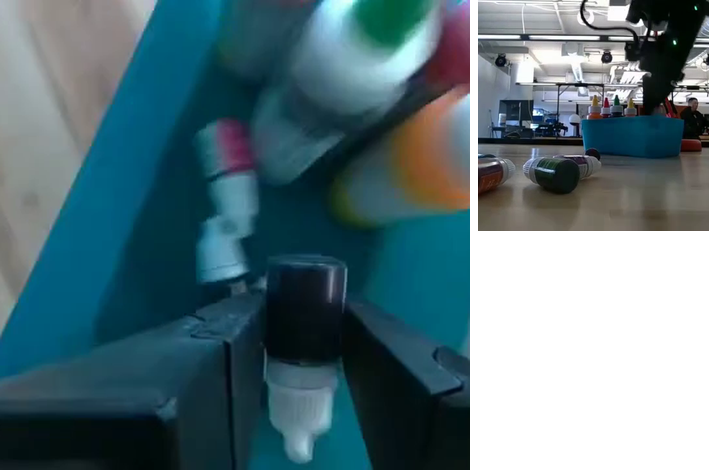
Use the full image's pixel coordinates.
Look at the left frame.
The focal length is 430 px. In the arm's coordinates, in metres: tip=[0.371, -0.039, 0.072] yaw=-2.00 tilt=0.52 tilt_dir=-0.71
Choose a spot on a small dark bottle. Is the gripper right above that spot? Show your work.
Small dark bottle: pixel (304, 307)
Where the gripper would land: (307, 307)
Error right in the image ≈ -0.004 m
Error up in the image ≈ 0.001 m
Image right, in the arm's axes = (cos(yaw), sin(yaw)) = (cos(-2.00), sin(-2.00)) = (-0.416, -0.909)
Image up, in the arm's axes = (-sin(yaw), cos(yaw)) = (0.909, -0.416)
Move = error right × image right + error up × image up = -0.004 × (-0.416, -0.909) + 0.001 × (0.909, -0.416) = (0.003, 0.003) m
New position = tip + move = (0.371, -0.039) + (0.003, 0.003) = (0.374, -0.036) m
Length of the move = √(0.003² + 0.003²) = 0.004 m
Lined up (within 0.02 m)? 0.004 < 0.02, so yes
